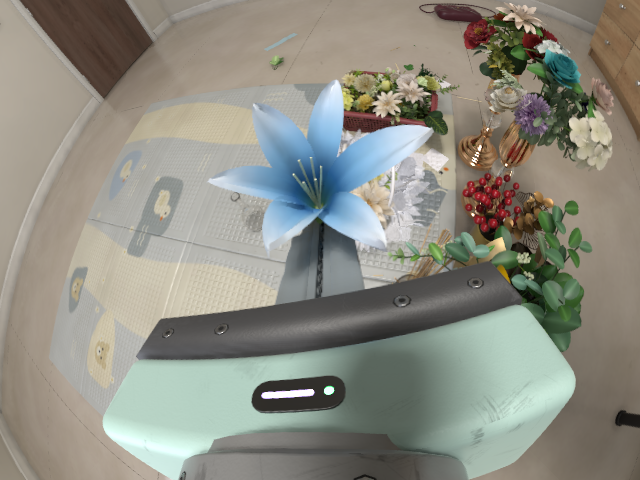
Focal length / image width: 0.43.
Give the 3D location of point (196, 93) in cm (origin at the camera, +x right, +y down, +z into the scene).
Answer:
(-62.2, -73.8, 116.3)

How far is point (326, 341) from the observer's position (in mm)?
61

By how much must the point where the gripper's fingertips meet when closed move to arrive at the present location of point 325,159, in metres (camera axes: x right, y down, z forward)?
(-0.002, -0.029, -0.055)

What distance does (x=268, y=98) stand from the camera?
1.003 meters

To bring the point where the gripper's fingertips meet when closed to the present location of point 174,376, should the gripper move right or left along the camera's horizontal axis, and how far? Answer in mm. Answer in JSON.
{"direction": "left", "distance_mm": 41}

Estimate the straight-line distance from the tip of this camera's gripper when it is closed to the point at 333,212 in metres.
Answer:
0.068

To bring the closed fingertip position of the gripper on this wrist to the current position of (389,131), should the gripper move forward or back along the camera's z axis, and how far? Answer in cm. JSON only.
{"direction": "back", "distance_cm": 8.3}

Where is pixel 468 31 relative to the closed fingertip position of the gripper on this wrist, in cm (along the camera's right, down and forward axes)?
(29.5, -41.0, 20.3)

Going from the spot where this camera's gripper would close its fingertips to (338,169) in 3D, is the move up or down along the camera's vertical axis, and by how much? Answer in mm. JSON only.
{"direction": "up", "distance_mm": 22}

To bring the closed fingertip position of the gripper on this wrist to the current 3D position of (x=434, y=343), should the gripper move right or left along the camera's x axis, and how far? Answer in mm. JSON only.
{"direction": "right", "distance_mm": 19}

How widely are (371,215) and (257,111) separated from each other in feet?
0.215

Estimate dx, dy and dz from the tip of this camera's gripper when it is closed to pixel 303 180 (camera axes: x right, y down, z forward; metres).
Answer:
(-0.013, -0.019, -0.049)

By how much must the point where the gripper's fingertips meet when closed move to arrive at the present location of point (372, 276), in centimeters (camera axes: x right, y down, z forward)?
(12.6, 10.1, 48.8)

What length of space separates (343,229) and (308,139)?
5.4 centimetres

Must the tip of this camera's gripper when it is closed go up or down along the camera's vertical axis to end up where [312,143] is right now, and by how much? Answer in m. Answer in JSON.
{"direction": "up", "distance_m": 0.036}

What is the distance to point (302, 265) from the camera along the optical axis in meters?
0.117

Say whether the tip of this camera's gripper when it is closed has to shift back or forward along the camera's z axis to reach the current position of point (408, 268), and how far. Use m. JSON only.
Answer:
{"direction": "forward", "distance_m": 0.477}

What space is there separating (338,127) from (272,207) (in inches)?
2.00

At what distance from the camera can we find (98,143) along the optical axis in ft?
4.152

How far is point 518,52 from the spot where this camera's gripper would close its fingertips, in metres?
0.533
